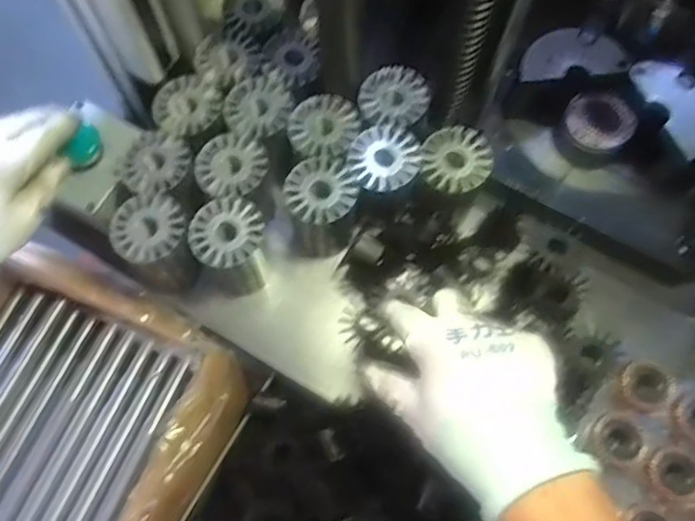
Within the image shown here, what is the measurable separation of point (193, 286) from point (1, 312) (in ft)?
0.583

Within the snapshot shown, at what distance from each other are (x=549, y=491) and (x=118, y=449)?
1.080 feet

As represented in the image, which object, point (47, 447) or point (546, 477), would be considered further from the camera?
point (47, 447)

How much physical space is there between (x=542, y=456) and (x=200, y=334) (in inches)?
11.00

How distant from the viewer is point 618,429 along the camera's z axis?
46.9cm

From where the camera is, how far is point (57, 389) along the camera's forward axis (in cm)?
51.0

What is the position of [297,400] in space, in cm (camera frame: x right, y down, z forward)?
(-3.9, 11.0, 49.5)

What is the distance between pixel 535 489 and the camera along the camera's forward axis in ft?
1.038

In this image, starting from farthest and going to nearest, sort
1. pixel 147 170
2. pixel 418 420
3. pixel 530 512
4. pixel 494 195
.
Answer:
pixel 494 195, pixel 147 170, pixel 418 420, pixel 530 512

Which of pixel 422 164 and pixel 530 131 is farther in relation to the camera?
pixel 530 131

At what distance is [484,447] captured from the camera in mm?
333

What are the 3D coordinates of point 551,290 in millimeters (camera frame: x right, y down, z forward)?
(161, 24, 506)

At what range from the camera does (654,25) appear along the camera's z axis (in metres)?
0.484

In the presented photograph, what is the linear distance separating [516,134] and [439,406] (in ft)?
0.912

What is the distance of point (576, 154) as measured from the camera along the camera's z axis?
53.2cm

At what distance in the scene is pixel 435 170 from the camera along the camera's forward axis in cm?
47.3

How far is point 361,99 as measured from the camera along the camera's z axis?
1.622ft

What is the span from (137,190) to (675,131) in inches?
15.73

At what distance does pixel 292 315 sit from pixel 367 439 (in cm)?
11.5

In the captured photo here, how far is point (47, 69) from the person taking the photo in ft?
5.761

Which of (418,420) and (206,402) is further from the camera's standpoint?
(206,402)

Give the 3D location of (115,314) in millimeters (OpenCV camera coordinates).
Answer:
(-181, 42, 488)

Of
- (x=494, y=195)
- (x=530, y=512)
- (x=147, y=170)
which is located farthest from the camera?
(x=494, y=195)
